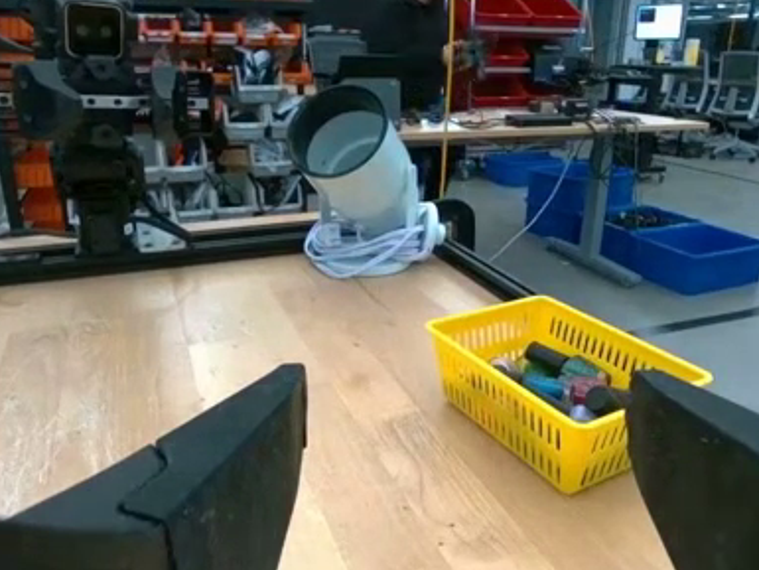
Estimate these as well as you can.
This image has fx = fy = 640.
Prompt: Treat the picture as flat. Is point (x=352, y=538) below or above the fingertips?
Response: Point (x=352, y=538) appears below the fingertips in the picture.

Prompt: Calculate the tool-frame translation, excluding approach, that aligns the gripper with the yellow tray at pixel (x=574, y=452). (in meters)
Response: Aligning the claw with the yellow tray at pixel (x=574, y=452) in the gripper frame takes 0.083 m to the right and 0.151 m down.

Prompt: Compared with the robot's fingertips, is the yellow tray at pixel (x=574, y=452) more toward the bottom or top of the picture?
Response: The yellow tray at pixel (x=574, y=452) is nearer the bottom of the picture than the robot's fingertips.

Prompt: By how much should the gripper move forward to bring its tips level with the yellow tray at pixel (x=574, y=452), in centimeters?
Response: 19.3 cm or so.

